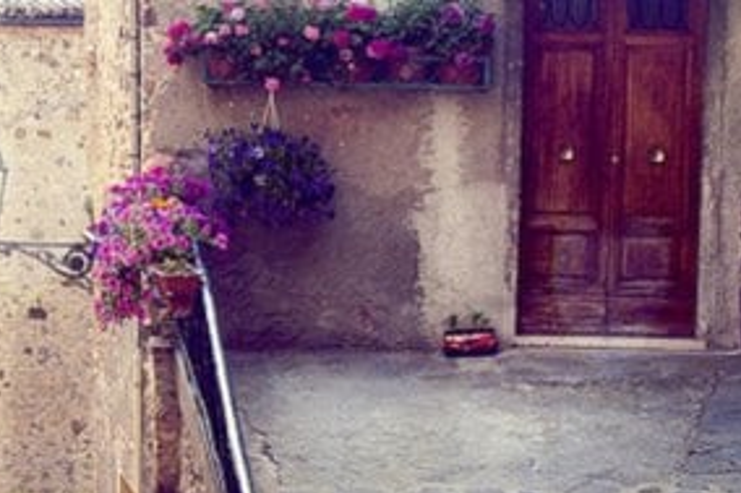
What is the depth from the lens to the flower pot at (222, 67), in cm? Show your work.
Opposite edges: (204, 68), (236, 68)
Physical size across the line of sight ≈ 17.0 cm
Size in pixels = 236 − 204 = 32 px
Focal length ≈ 2220 px
Depth = focal length × physical size / size in pixels = 2220 × 17.0 / 32 = 1179.4 cm
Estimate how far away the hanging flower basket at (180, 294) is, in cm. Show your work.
Opposite edges: (154, 289), (200, 289)
Physical size across the line of sight ≈ 20.2 cm
Size in pixels = 200 − 154 = 46 px
Depth = focal length × physical size / size in pixels = 2220 × 20.2 / 46 = 974.9 cm
